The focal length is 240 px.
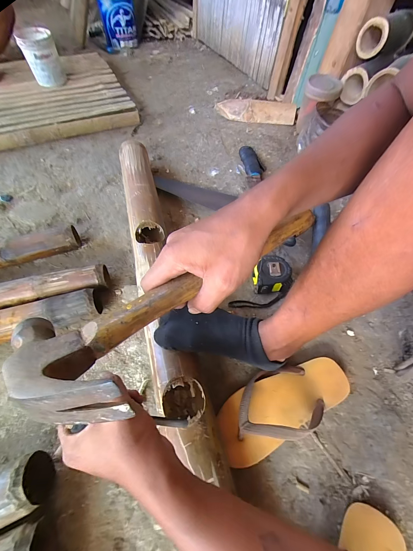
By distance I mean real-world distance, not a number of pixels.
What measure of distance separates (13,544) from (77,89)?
1.203 meters

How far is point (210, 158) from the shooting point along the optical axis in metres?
0.755

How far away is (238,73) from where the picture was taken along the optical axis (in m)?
1.086

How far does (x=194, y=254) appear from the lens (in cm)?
19.4

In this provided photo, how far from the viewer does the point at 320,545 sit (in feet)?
0.562

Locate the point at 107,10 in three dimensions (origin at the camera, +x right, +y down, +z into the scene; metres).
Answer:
(-0.471, -1.262, 1.126)

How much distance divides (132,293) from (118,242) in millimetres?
161

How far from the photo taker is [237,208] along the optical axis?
0.198m

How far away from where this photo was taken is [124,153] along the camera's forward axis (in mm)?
608

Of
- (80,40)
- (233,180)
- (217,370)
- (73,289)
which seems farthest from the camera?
(80,40)

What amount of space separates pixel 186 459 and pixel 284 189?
1.073 feet

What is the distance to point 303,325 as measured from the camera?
0.299 metres

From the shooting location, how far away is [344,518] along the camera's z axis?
34.0cm

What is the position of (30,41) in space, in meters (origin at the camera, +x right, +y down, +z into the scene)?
(-0.583, -0.774, 0.781)

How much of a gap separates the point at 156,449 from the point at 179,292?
0.468 ft

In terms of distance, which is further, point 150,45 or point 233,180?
point 150,45

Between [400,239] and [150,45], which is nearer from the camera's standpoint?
[400,239]

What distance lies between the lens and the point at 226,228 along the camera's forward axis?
19.1cm

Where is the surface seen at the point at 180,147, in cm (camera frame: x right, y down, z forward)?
(-8.5, -42.5, 78.2)

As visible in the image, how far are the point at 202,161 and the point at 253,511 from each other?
78.4cm

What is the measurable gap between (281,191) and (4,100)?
1105mm

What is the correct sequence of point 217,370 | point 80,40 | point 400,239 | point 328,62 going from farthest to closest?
point 80,40, point 328,62, point 217,370, point 400,239

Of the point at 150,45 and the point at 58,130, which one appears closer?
the point at 58,130
